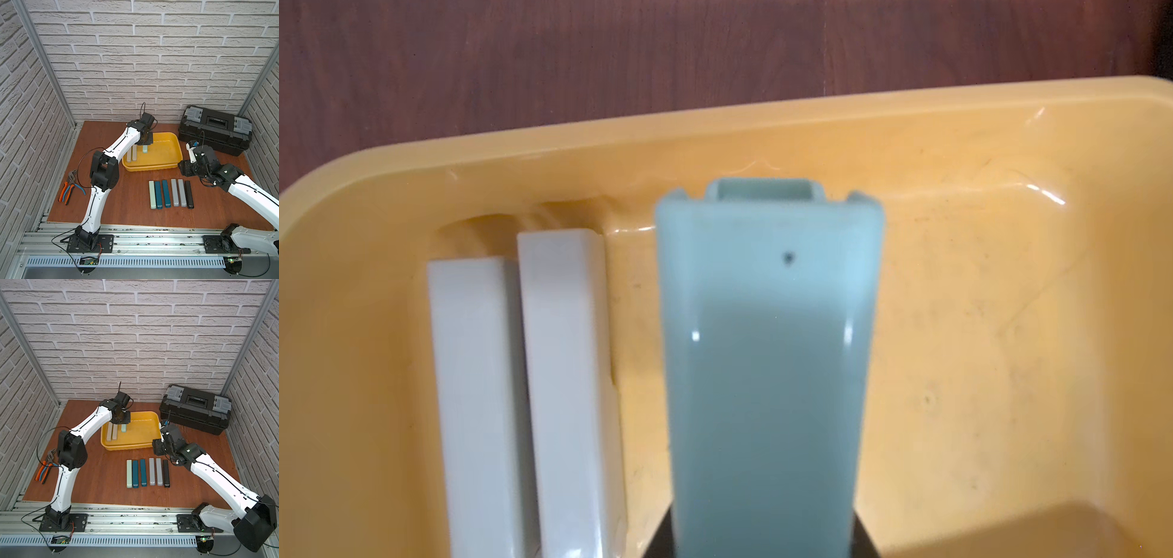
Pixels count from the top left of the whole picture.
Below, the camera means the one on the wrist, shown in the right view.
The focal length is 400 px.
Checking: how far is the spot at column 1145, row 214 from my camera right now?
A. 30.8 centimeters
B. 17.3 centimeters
B
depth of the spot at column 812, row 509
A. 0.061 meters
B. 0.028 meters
A
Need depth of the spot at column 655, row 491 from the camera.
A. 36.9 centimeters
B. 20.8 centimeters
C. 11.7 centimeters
B
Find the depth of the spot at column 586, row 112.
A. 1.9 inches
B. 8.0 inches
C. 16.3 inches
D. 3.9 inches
B
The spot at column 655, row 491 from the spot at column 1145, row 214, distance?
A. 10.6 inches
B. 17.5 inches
A
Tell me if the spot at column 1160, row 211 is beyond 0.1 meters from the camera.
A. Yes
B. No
A
